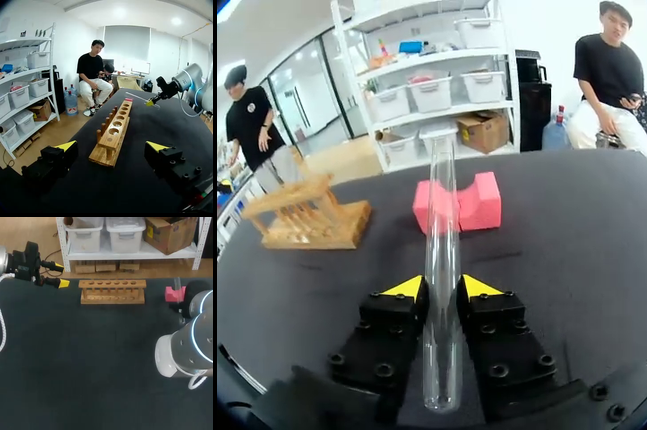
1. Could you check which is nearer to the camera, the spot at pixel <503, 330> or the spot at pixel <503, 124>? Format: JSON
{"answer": "spot at pixel <503, 330>"}
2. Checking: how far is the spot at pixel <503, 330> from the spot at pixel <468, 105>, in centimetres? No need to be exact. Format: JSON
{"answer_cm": 139}
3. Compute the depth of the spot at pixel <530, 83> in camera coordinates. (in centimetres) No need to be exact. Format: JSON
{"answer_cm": 107}
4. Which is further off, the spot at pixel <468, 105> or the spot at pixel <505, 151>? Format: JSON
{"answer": "spot at pixel <505, 151>"}
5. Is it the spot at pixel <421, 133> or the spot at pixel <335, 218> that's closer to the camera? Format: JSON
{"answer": "spot at pixel <335, 218>"}
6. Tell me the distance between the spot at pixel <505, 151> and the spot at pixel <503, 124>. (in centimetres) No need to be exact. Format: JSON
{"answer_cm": 23}
